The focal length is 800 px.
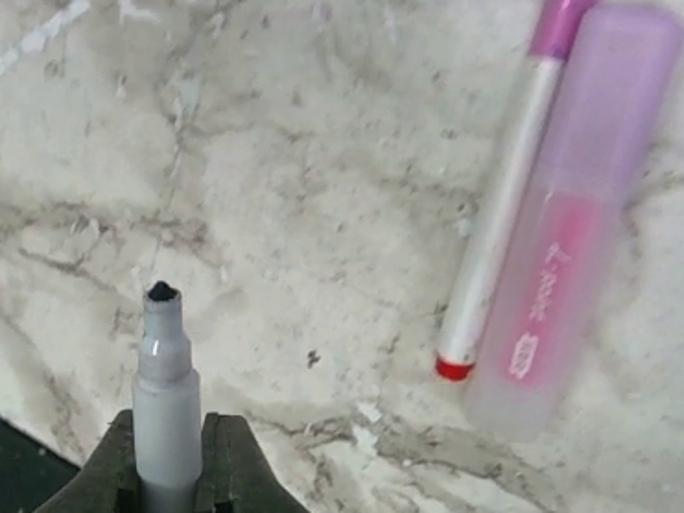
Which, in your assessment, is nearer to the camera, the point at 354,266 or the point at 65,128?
the point at 354,266

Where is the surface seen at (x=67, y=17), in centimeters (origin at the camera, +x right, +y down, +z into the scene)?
(-9.6, -8.4, 27.6)

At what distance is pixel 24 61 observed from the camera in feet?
0.937

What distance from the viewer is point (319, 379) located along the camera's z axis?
10.52 inches

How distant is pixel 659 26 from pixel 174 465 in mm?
160

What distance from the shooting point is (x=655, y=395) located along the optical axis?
0.766ft

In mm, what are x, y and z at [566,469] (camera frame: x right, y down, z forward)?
(66, 64, 245)

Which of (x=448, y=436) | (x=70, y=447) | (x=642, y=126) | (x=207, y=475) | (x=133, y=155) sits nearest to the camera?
(x=207, y=475)

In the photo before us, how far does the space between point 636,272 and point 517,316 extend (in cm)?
3.4

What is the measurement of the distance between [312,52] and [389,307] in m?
0.081

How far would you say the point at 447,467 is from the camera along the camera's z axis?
25.7cm

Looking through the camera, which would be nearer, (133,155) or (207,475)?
(207,475)

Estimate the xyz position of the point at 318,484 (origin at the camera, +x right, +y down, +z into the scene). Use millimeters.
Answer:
(-9, 79, 274)

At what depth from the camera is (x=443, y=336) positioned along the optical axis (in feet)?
0.795

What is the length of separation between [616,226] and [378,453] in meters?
0.103

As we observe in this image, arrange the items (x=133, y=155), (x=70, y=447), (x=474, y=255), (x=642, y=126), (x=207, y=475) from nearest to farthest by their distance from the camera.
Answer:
(x=207, y=475), (x=642, y=126), (x=474, y=255), (x=133, y=155), (x=70, y=447)

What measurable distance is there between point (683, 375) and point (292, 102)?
0.137 metres

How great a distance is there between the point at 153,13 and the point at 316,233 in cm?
9.0

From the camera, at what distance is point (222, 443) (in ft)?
0.392

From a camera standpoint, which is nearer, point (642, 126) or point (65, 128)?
point (642, 126)

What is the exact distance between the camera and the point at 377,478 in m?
0.266

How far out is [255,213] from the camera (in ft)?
0.869

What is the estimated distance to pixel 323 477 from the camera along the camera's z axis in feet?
0.896
